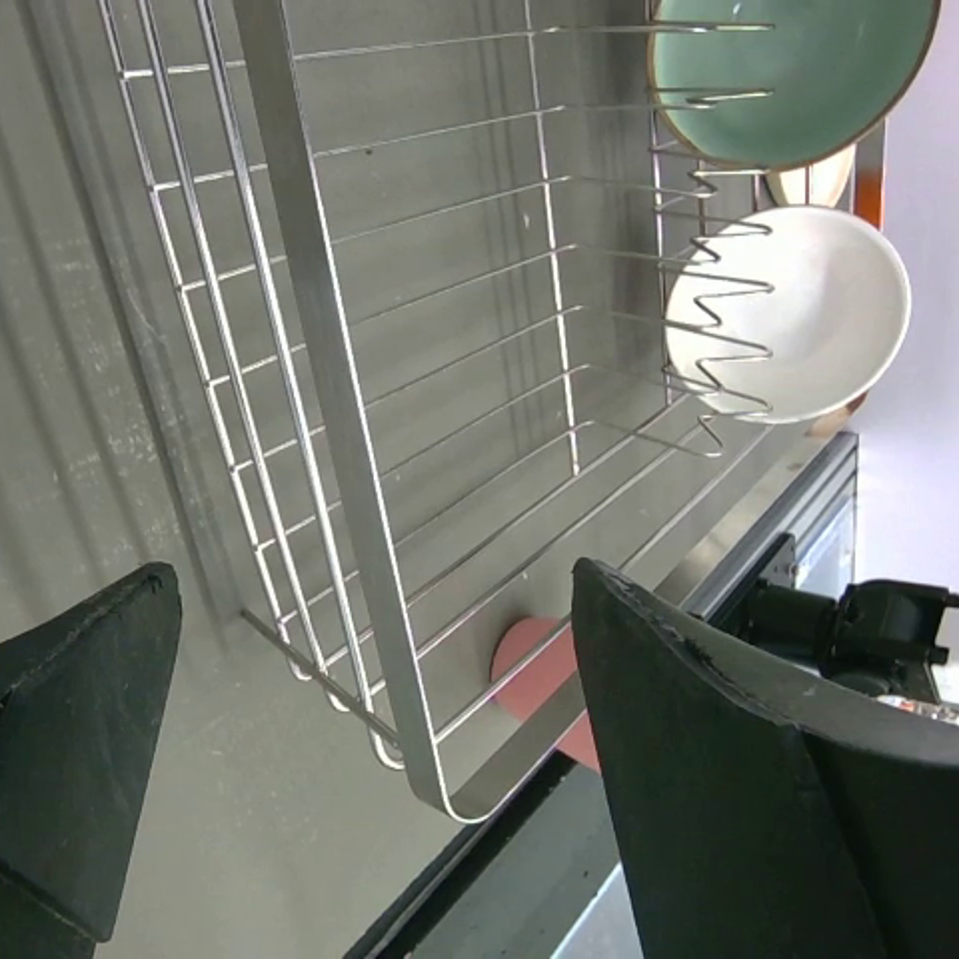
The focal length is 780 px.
The bowl seen at (830,310) is fixed in place; which horizontal direction should the rack seen at (332,450) be shifted to reach it?
a. left
b. right
b
Measured from the camera, is the rack seen at (332,450) farther or closer than the bowl seen at (830,310)?
a. farther
b. closer
b
